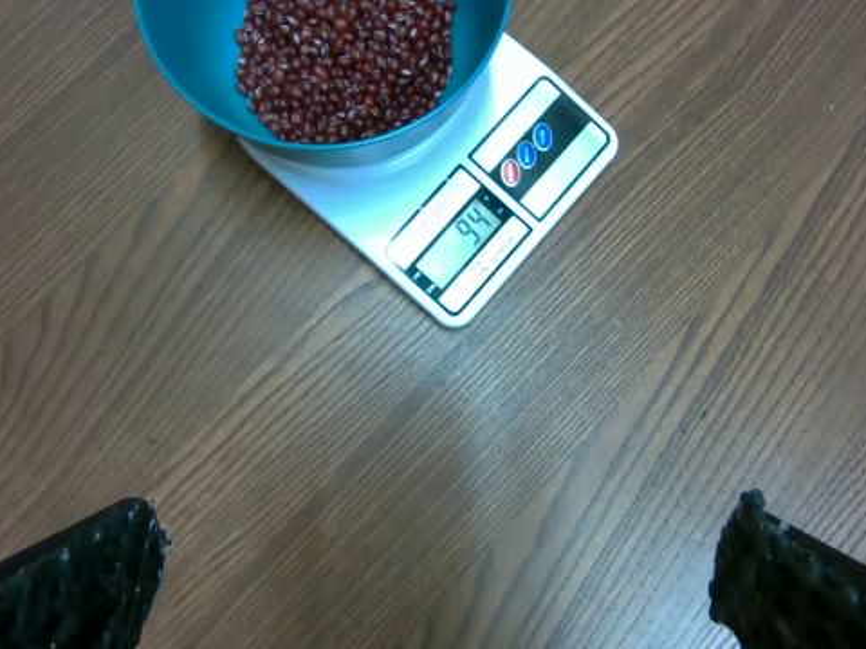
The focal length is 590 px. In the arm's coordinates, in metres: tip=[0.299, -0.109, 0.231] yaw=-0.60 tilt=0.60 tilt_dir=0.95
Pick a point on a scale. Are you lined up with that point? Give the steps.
Scale: pixel (442, 210)
Where the gripper would land if lowered straight down: (441, 448)
Gap right in the picture ≈ 0.000 m
Gap up in the picture ≈ 0.131 m
Picture right, in the arm's axes = (cos(yaw), sin(yaw)) = (cos(-0.60), sin(-0.60)) = (0.825, -0.565)
Picture up, in the arm's axes = (-sin(yaw), cos(yaw)) = (0.565, 0.825)
Move = gap right · picture right + gap up · picture up = 0.000 · (0.825, -0.565) + 0.131 · (0.565, 0.825) = (0.074, 0.108) m
New position = tip + move = (0.299, -0.109) + (0.074, 0.108) = (0.373, -0.001) m
Distance to move = √(0.074² + 0.108²) = 0.131 m
Lined up (within 0.02 m)? 0.131 ≥ 0.02, so no
